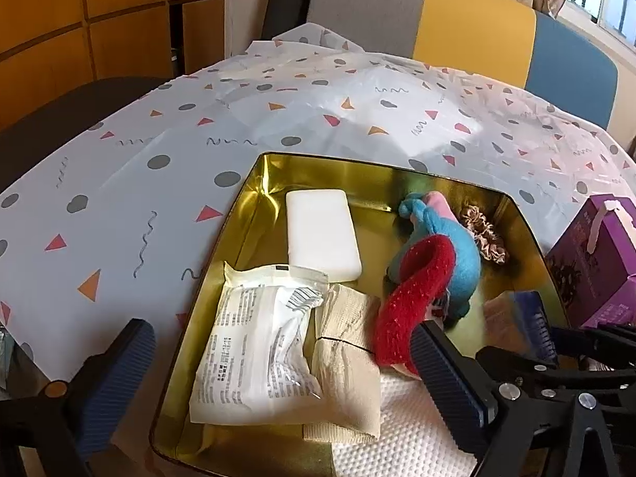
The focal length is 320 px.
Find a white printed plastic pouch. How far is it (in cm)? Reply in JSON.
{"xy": [258, 350], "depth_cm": 18.0}
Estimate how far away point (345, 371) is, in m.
0.167
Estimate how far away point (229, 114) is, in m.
0.472
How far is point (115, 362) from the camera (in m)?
0.078
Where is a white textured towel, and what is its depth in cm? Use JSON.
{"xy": [404, 438], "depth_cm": 15.0}
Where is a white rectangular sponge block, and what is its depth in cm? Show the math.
Position in the image: (321, 232)
Edges: (287, 237), (355, 234)
Size in pixels = sqrt((355 - 287)**2 + (237 - 234)**2) = 68 px
Actual size ~ 5.8 cm
Depth = focal length * actual size / size in pixels = 320 * 5.8 / 68 = 27.3 cm
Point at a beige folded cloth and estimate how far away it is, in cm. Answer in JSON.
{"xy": [347, 360], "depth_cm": 17.6}
